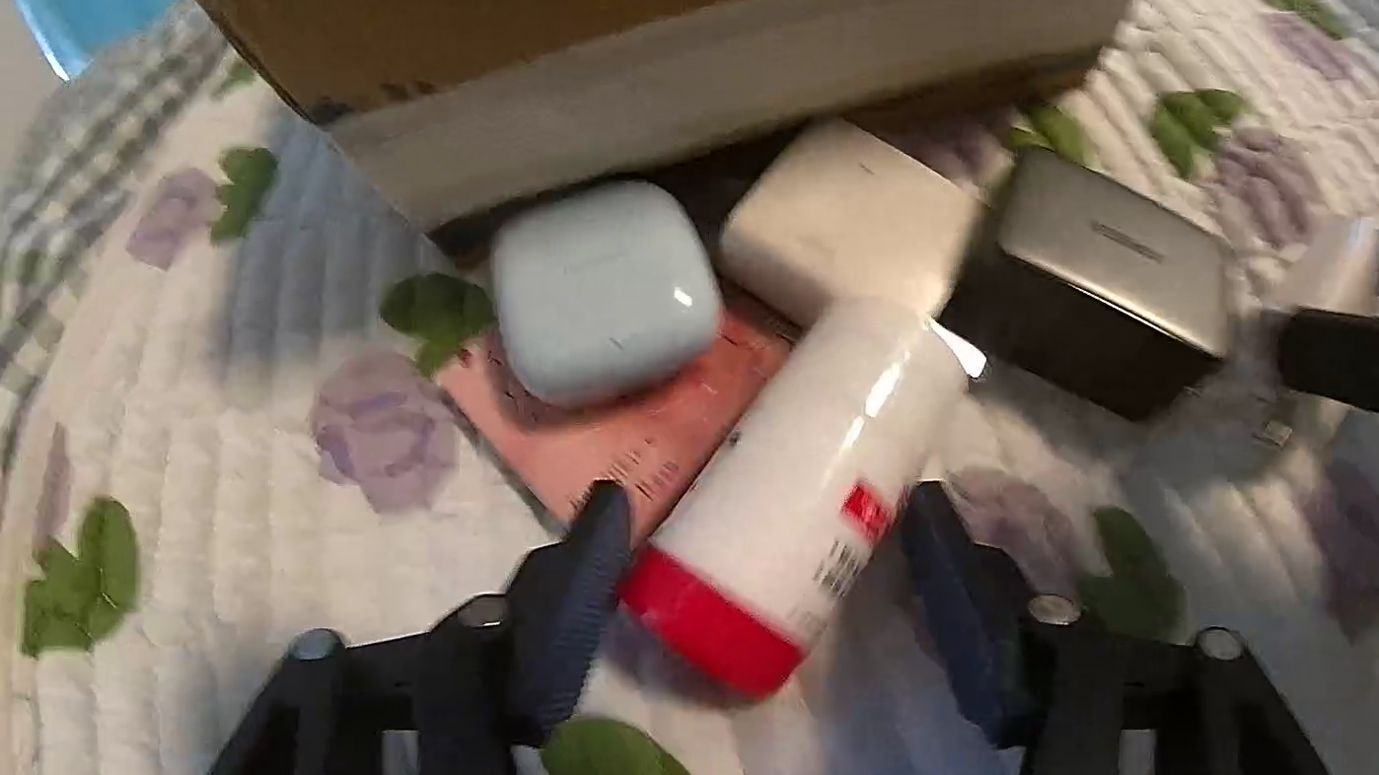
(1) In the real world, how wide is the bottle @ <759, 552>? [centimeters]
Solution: Maybe 3.2 cm.
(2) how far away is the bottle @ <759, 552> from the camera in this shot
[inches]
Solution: About 3.6 in from the camera.
